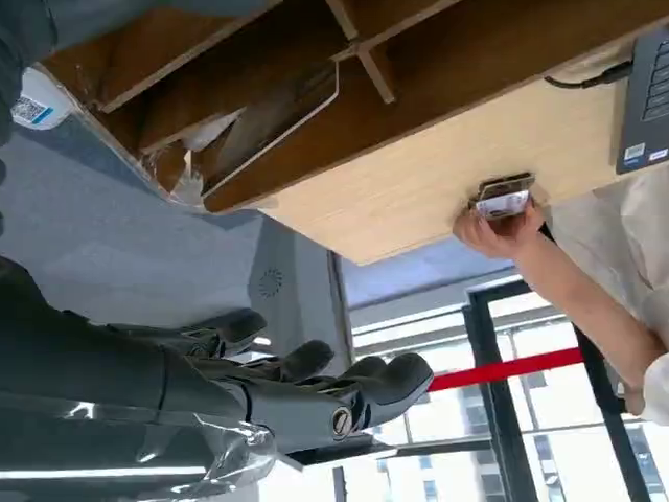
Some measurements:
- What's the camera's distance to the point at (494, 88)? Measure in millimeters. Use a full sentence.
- Relative to the camera, the point at (494, 88) sits at a depth of 156 millimeters.
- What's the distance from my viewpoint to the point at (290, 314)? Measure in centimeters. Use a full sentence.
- The distance from the camera to the point at (290, 314) is 132.5 centimeters.
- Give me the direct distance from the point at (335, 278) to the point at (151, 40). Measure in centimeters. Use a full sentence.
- A straight line from the point at (335, 278) to the point at (151, 40) would be 155.1 centimeters long.
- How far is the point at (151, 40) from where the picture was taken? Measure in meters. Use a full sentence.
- The estimated depth of the point at (151, 40) from the camera is 0.167 meters.
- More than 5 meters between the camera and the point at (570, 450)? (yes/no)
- no
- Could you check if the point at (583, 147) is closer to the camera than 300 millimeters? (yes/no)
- no
